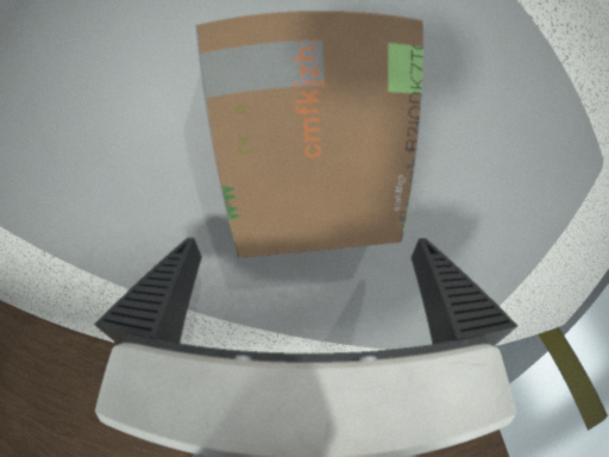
1. What lateral offset separates the box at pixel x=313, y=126 from the gripper's fingertips in centimeters? Count right as positive.
0.2
2. Please estimate how far the box lies ahead of the gripper tips along its pointing axis. In centimeters, please.
0.5
3. Is the gripper lined up with point x=413, y=191 to within 3.2 centimetres? Answer yes or no.
No.
4. Is it point x=370, y=314 or point x=424, y=329 that's closer to the gripper fingers?
point x=370, y=314
5. how far forward along the tool axis is point x=413, y=191 relative to the finger tips
In centimeters, please.
3.0
